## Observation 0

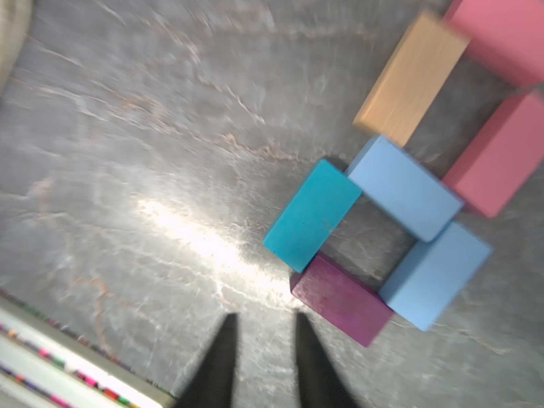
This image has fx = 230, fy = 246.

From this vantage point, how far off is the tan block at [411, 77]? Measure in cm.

12.6 cm

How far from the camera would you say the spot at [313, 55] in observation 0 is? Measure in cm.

13.8 cm

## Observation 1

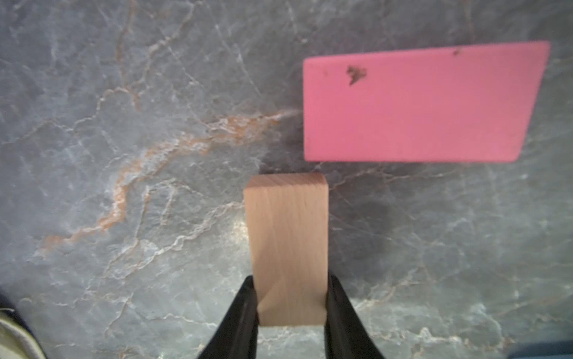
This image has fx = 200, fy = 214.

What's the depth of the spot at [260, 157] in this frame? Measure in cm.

8.3 cm

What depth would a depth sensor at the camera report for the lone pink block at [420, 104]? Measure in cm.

5.6 cm

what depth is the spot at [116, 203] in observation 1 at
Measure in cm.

10.3 cm

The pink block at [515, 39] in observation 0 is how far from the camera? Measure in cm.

12.2 cm

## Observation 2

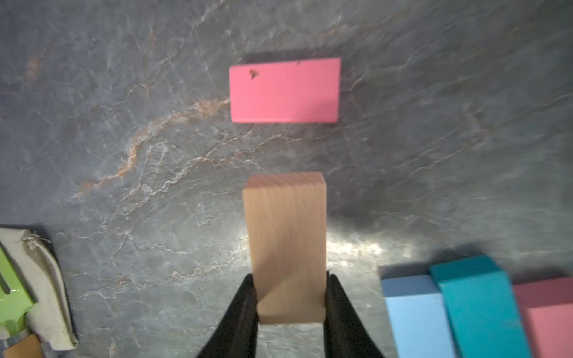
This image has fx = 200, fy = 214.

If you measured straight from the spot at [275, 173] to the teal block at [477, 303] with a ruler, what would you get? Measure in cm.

12.9 cm

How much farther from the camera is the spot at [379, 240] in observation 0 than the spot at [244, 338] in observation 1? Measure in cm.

8.2 cm

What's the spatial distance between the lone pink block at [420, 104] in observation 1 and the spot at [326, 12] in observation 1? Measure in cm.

4.0 cm

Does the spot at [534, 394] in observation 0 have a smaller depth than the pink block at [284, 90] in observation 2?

no

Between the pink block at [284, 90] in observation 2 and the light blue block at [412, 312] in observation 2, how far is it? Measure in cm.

13.6 cm

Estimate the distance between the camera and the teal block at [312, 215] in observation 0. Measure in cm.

13.7 cm

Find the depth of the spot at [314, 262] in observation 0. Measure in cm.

14.1 cm

